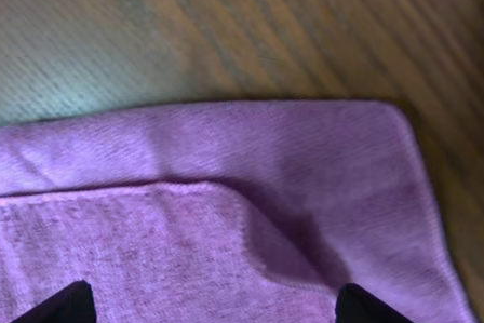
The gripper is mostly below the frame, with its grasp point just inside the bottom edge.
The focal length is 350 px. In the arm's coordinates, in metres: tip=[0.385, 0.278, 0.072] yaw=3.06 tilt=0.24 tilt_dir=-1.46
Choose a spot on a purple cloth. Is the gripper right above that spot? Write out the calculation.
Purple cloth: pixel (218, 207)
Going straight down, the gripper lands at: (219, 224)
Error right in the image ≈ -0.001 m
Error up in the image ≈ 0.009 m
Image right, in the arm's axes = (cos(yaw), sin(yaw)) = (cos(3.06), sin(3.06)) = (-0.997, 0.082)
Image up, in the arm's axes = (-sin(yaw), cos(yaw)) = (-0.082, -0.997)
Move = error right * image right + error up * image up = -0.001 * (-0.997, 0.082) + 0.009 * (-0.082, -0.997) = (0.000, -0.009) m
Target = tip + move = (0.385, 0.278) + (0.000, -0.009) = (0.385, 0.269) m
Length of the move = sqrt(0.000^2 + (-0.009)^2) = 0.009 m
Lined up (within 0.02 m)? 0.009 < 0.02, so yes
